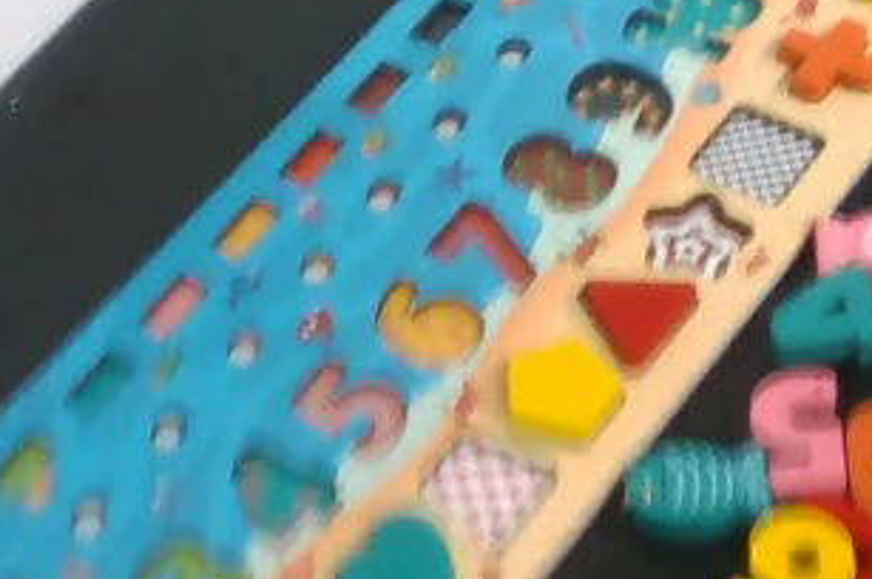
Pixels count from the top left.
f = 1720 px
(1) How long is the teal fish near x=688, y=492, measured along its longest visible side? Tell me briefly.
Solution: 3.9 cm end to end.
(2) the teal fish near x=688, y=492 how wide
Tell me briefly.
Solution: Looks like 2.8 cm.
(3) How much distance separates the camera from the teal heart near x=399, y=574? Tell me briefly.
Solution: It's 49.8 cm away.
(4) What is the true 3D distance from the teal heart near x=399, y=574 to the teal fish near x=688, y=492? Tell me briefly.
Solution: ~8.5 cm
